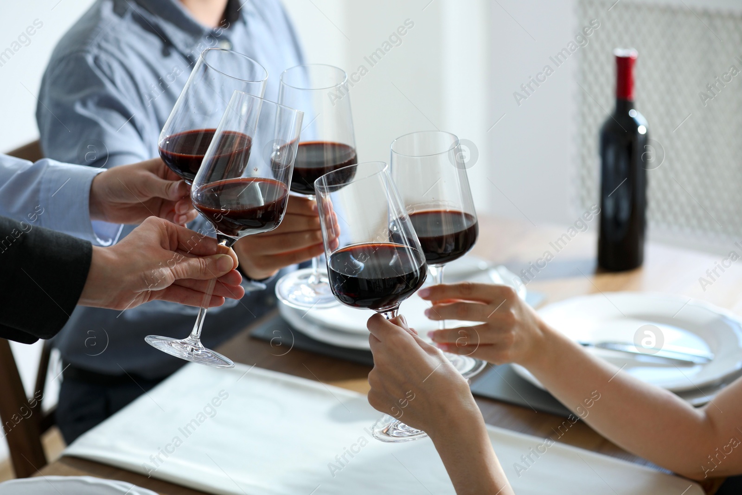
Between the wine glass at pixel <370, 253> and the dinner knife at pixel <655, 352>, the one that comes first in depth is the wine glass.
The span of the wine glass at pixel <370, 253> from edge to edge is 0.08 meters.
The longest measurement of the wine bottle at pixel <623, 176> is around 0.28 meters.
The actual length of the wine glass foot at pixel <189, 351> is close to 0.09 meters.
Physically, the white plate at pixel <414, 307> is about 0.27 meters in length.
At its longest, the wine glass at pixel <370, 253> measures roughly 0.24 meters.
